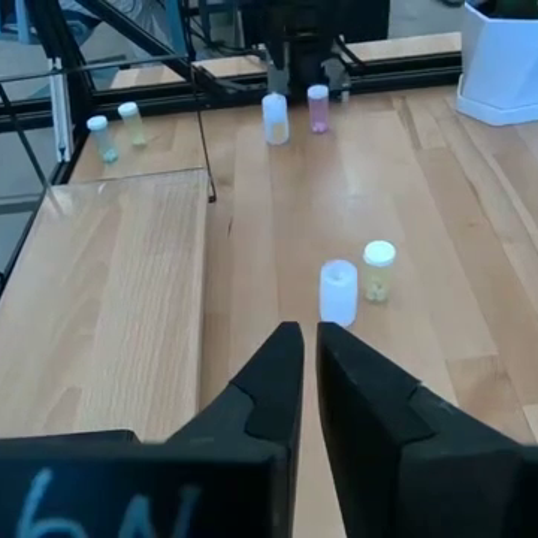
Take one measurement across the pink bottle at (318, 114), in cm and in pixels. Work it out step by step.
Actual size ~ 6.4 cm
Endpoints: (318, 85), (318, 132)
Size in pixels = 132 - 85 = 47 px
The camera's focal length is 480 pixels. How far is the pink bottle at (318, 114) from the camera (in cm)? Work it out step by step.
Distance from the camera = focal length * actual size / size in pixels = 480 * 6.4 / 47 = 65.4 cm
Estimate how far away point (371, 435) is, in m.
0.07
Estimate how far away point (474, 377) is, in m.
0.40
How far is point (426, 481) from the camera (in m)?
0.05
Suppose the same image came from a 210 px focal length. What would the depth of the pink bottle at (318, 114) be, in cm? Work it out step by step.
Distance from the camera = focal length * actual size / size in pixels = 210 * 6.4 / 47 = 28.6 cm
